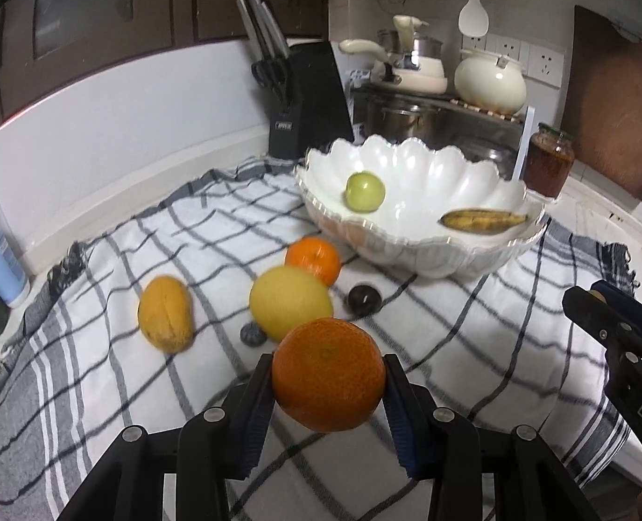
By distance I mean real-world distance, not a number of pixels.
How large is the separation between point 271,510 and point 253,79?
61.1 cm

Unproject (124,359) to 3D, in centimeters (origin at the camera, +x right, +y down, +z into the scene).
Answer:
(-16.7, 7.9, 19.1)

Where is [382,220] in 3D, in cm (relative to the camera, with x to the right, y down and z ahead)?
(7.1, -4.7, 32.7)

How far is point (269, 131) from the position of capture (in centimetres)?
50.9

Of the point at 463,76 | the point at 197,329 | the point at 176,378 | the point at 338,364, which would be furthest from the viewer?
the point at 463,76

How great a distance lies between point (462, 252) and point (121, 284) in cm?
33.1

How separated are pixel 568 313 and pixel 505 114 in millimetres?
510

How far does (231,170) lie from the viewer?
0.46 metres

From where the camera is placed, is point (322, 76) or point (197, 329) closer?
point (197, 329)

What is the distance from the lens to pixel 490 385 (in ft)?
0.56

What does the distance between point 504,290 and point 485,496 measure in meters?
0.20

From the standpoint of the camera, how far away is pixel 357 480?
129 millimetres

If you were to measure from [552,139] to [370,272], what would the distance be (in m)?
0.47

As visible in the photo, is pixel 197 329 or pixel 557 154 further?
pixel 557 154

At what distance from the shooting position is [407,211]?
34.5 cm

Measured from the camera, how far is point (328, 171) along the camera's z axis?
35.9 cm

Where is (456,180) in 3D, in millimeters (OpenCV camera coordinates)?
(196, -122, 378)

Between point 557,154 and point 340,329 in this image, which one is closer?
point 340,329

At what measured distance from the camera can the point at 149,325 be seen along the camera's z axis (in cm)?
19.0

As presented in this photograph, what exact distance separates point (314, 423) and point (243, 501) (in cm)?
9.7

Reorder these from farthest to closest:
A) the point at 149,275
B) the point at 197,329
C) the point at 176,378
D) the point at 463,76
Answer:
the point at 463,76 > the point at 149,275 > the point at 197,329 > the point at 176,378

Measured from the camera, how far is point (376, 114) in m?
0.56

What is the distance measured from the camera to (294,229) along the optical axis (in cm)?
32.9
